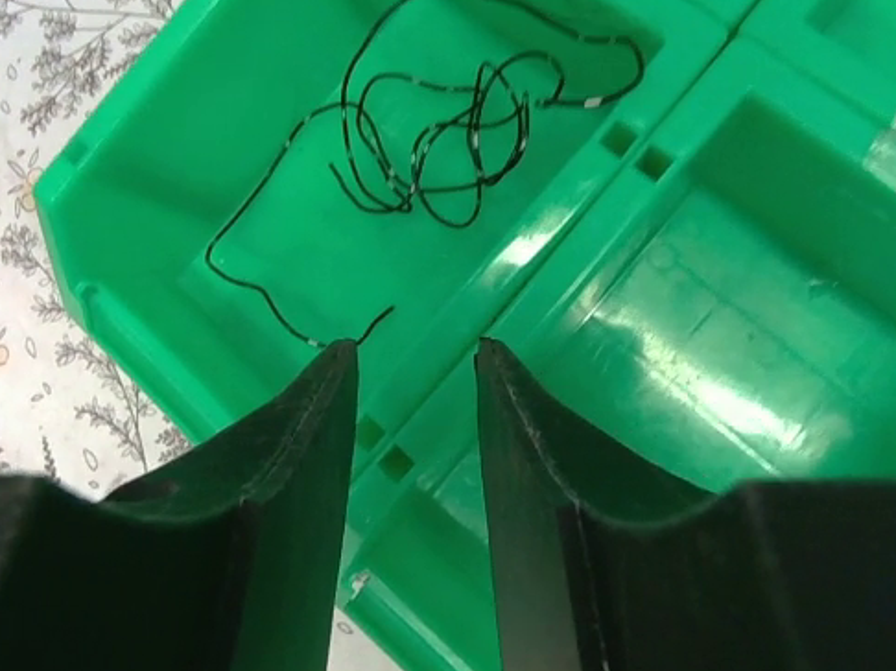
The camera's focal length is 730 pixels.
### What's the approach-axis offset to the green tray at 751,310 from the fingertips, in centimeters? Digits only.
5.1

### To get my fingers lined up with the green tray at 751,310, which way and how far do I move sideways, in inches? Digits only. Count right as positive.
+4.0

